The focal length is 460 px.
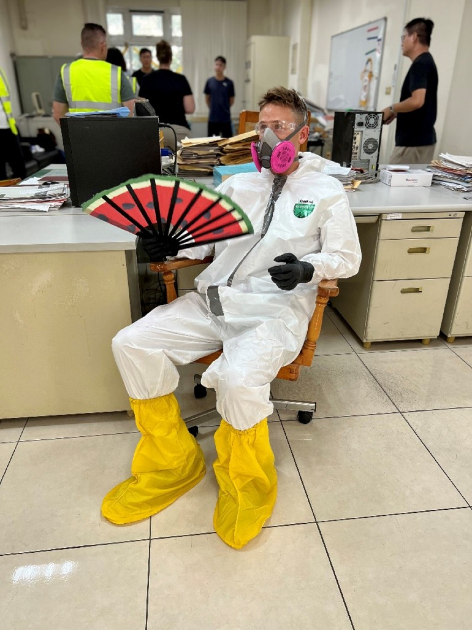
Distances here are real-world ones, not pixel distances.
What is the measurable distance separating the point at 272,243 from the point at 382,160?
339 cm

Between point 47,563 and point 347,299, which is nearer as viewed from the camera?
point 47,563

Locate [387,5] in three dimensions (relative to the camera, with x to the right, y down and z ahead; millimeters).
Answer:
(1368, -2795, 4133)

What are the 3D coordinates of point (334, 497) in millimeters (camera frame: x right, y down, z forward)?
(328, 608, 1523)

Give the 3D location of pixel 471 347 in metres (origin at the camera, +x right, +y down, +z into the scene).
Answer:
(1.26, 0.18, 2.44)

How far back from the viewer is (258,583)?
125 centimetres

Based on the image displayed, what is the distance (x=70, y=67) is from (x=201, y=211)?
2281mm

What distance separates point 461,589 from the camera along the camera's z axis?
1236 millimetres

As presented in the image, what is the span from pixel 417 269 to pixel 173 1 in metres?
6.73

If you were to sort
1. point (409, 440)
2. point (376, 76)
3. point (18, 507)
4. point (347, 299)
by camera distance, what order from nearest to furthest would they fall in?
point (18, 507), point (409, 440), point (347, 299), point (376, 76)

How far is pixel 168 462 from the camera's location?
1.49m

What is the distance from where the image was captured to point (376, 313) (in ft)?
7.54

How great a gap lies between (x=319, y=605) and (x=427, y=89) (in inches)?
121

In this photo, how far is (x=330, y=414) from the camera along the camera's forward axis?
193 centimetres

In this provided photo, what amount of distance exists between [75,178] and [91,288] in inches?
21.0

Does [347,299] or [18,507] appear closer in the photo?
[18,507]

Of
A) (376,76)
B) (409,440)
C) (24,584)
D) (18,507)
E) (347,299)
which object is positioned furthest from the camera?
(376,76)

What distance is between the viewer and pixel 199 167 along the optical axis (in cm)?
255

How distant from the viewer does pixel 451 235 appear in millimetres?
2172

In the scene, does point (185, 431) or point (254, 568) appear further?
point (185, 431)

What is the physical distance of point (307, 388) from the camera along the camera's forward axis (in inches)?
82.7

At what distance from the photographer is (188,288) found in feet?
8.97

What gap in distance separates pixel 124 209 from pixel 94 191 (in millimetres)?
680
